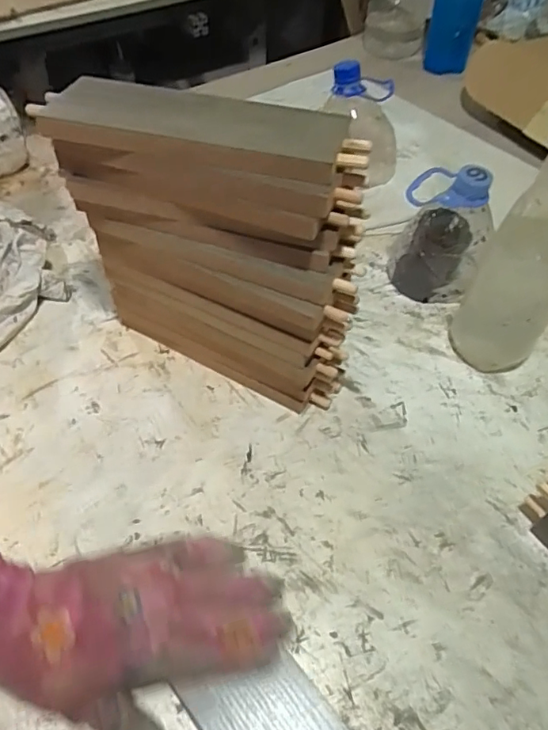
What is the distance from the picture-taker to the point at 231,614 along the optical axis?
325 mm

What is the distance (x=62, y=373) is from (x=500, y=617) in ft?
1.342

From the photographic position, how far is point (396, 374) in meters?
0.486

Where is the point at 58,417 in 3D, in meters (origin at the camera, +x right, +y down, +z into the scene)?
(-0.188, 0.046, 0.452)

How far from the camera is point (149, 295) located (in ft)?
1.509

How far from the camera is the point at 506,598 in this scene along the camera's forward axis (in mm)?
364

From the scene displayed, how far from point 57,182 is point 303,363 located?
49.6 centimetres

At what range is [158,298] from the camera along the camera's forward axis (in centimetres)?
45.5

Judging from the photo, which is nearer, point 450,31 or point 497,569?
point 497,569

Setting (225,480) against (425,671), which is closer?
(425,671)

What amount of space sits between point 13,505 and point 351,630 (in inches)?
10.47

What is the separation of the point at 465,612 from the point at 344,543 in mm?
92

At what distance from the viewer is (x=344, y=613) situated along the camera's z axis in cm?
35.6

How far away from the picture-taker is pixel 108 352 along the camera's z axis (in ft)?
1.639

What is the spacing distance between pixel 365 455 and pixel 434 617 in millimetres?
128

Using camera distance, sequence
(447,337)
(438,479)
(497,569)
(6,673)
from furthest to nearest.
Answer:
1. (447,337)
2. (438,479)
3. (497,569)
4. (6,673)

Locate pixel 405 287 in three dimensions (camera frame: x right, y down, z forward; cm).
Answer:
(13.9, -8.1, 54.8)

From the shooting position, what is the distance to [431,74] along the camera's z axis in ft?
2.867

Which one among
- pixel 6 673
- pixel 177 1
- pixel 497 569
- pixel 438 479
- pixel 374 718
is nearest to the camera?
pixel 6 673

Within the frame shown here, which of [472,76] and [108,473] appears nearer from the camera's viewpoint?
[108,473]

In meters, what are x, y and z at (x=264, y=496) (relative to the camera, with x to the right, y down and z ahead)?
(-0.007, 0.103, 0.408)

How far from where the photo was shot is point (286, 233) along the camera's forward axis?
13.69 inches

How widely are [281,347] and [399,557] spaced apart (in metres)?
0.178
